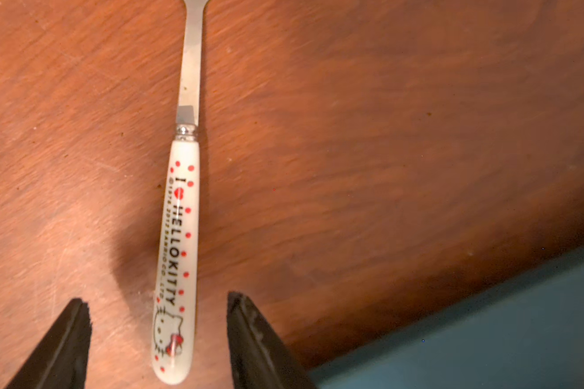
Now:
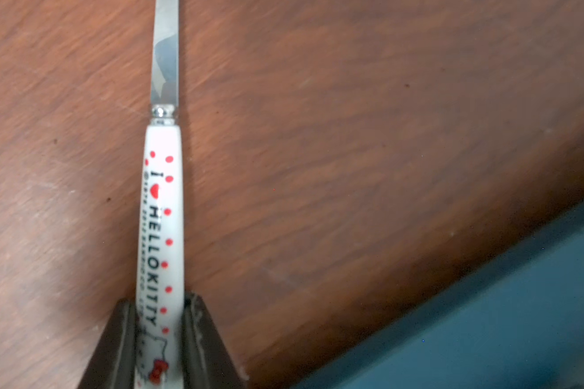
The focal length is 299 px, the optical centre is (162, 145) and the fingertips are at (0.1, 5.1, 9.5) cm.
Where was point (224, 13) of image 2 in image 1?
[267, 43]
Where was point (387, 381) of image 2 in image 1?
[395, 382]
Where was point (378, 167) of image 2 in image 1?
[398, 183]
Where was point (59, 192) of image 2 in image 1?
[120, 175]
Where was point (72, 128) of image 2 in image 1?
[136, 125]
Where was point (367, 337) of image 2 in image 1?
[378, 339]
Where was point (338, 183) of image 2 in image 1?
[359, 194]
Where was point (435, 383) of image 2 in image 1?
out of view
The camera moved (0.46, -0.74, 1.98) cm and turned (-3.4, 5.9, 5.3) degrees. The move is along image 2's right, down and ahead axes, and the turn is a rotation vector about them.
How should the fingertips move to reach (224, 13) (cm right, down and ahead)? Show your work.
Same point in image 1: (267, 43)
Lens distortion: small
Without the rotation = (267, 43) rotated by (3.4, -5.9, -5.3) degrees = (225, 18)
Parallax in y = 18 - 13 = 5 px, too small to triangulate
Depth by eye: about 8.7 cm
Right of the camera: about 1.8 cm
Down from the camera: about -3.6 cm
Offset = (right, down, depth) - fingertips = (1.8, -3.6, 8.7) - (0.1, 5.1, 9.5) = (1.7, -8.7, -0.8) cm
Between the fingers? no
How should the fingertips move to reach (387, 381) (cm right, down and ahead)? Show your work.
Same point in image 1: (395, 382)
Lens distortion: small
Without the rotation = (395, 382) rotated by (3.4, -5.9, -5.3) degrees = (359, 321)
Parallax in y = 321 - 381 = -60 px
Pixels from centre = 321 - 145 = 176 px
Depth = (focal length * move down - pixels from centre * move ahead) / parallax = (299 * (-0.74) - 176 * 1.98) / (-60) = (-221.26 - 348.48) / (-60) = -569.74 / (-60) = 9.5 cm
Right of the camera: about 7.2 cm
Down from the camera: about 7.0 cm
Offset = (right, down, depth) - fingertips = (7.2, 7.0, 9.5) - (0.1, 5.1, 9.5) = (7.1, 1.9, 0.0) cm
Between the fingers? no
